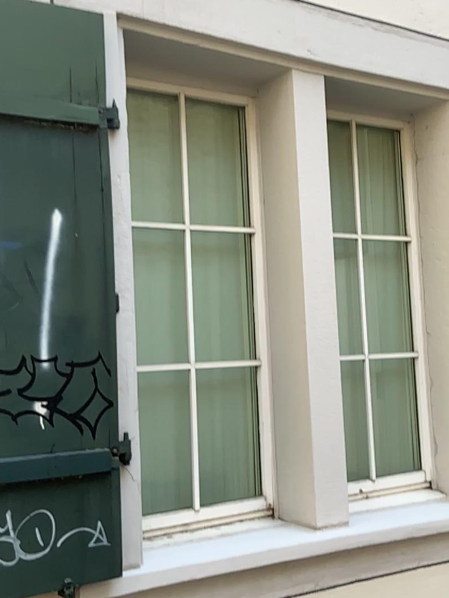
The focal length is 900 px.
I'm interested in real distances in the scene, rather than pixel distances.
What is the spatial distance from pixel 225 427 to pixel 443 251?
1204mm

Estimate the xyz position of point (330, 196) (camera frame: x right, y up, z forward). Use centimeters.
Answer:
(43, 41, 359)

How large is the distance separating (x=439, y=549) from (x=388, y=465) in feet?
1.41

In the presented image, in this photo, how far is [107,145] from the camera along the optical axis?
2.72 metres

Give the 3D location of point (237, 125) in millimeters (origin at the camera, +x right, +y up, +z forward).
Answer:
(51, 671, 3449)

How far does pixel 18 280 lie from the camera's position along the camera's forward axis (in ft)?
8.22

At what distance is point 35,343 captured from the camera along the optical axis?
251 centimetres

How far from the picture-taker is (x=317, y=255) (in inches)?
127

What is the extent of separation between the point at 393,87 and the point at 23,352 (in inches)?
74.3

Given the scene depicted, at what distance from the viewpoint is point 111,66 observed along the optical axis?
2.77 metres

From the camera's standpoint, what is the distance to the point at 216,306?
3.35m

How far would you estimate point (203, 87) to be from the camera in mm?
3272

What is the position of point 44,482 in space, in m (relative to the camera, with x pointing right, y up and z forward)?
(-0.49, -0.49, 2.48)

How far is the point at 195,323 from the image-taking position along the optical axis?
3247 mm

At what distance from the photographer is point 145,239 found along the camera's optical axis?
10.2 feet
